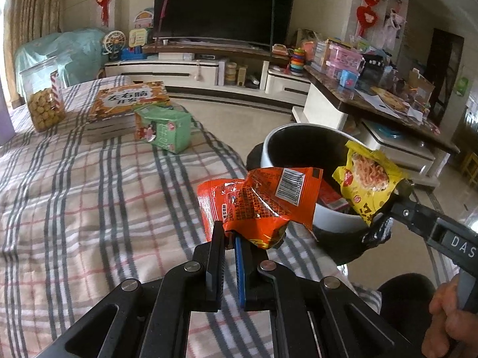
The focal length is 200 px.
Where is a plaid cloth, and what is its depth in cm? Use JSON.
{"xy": [77, 195], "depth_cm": 19.6}
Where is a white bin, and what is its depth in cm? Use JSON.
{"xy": [331, 218], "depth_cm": 18.8}
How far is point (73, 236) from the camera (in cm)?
16.0
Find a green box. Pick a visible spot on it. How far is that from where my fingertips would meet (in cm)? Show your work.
Where the fingertips would meet: at (228, 227), depth ≈ 13.1 cm
Green box: at (163, 128), depth ≈ 26.0 cm
Forward = object depth - fingertip depth = 26.0 - 13.1 = 12.9 cm
Right of the fingertips ≈ -8.8 cm
Down from the fingertips ≈ -9.7 cm
Total distance = sqrt(forward^2 + right^2 + down^2) = sqrt(12.9^2 + (-8.8)^2 + (-9.7)^2) = 18.4 cm
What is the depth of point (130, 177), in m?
0.22
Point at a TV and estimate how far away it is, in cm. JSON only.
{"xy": [222, 7], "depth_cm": 126.8}
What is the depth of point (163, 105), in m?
0.34
